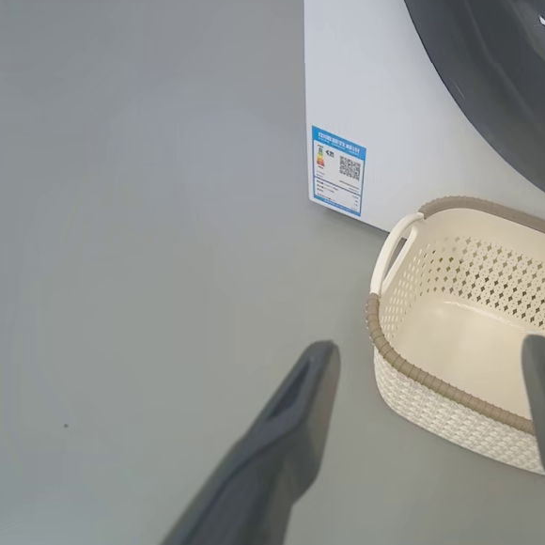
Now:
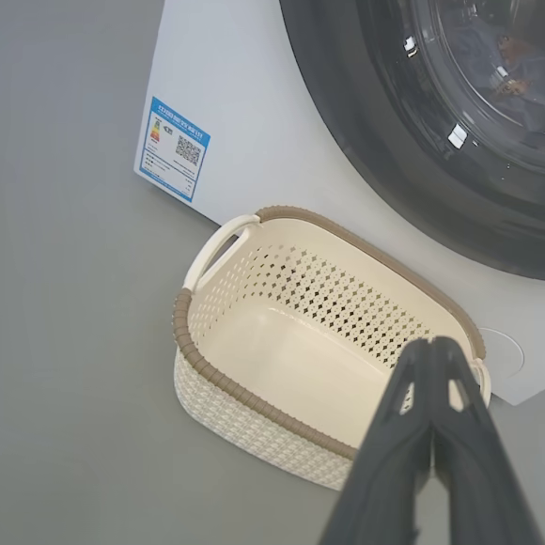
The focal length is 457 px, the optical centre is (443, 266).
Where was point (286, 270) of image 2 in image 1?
[454, 261]
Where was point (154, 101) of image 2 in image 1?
[314, 129]
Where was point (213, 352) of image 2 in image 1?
[406, 350]
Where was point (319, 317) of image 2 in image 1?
[493, 302]
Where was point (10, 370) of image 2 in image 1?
[248, 386]
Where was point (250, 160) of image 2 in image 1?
[402, 162]
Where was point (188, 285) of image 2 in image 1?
[374, 290]
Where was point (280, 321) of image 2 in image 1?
[457, 313]
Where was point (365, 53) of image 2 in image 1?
[490, 16]
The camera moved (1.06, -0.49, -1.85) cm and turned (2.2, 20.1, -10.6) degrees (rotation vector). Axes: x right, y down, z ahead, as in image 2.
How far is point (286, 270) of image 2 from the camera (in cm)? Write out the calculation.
Same point in image 1: (454, 261)
Lens distortion: small
Without the rotation = (454, 261) rotated by (-2.2, -20.1, 10.6) degrees = (288, 266)
Shift in y = 266 − 270 = -4 px, too small to triangulate
Depth by eye ≈ 50.9 cm
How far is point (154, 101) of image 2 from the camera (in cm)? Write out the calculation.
Same point in image 1: (314, 129)
Lens distortion: too large to triangulate
Depth by eye ≈ 44.2 cm
